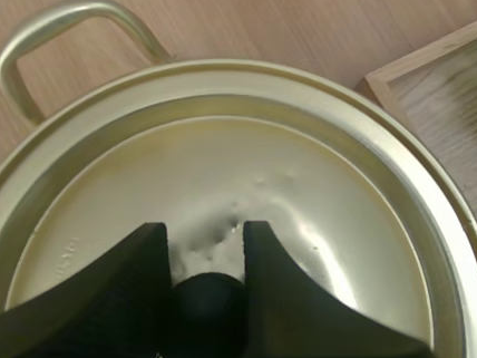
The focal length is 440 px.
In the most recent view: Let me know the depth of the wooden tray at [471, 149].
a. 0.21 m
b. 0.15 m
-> a. 0.21 m
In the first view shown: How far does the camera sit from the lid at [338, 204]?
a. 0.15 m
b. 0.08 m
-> a. 0.15 m
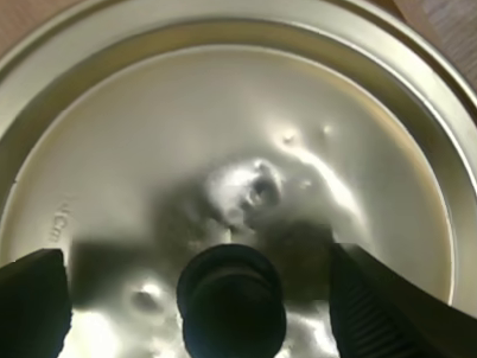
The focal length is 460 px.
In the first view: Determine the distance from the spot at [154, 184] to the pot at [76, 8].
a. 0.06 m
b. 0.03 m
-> a. 0.06 m
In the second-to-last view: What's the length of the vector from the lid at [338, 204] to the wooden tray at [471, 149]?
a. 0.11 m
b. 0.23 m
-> a. 0.11 m
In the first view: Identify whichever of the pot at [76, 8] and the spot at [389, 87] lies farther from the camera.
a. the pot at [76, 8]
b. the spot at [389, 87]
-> b. the spot at [389, 87]
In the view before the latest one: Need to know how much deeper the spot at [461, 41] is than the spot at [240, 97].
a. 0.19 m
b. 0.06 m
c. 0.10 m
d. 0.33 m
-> b. 0.06 m
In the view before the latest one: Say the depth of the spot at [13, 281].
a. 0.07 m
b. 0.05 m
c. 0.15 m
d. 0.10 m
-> c. 0.15 m
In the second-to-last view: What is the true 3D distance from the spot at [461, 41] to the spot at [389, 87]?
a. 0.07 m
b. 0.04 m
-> b. 0.04 m
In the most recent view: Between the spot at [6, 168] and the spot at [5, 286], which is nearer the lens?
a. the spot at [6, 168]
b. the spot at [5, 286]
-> b. the spot at [5, 286]
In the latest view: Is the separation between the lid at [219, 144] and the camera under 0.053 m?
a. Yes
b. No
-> b. No
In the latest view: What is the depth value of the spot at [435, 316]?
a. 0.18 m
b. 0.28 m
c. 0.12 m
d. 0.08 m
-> d. 0.08 m
